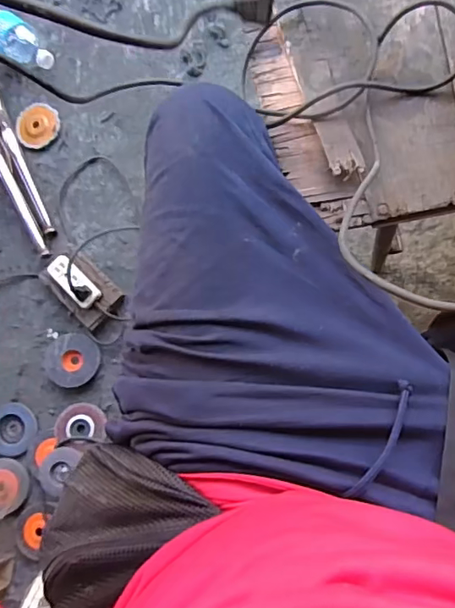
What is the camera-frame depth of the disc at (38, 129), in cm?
98.6
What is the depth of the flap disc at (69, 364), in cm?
93.4
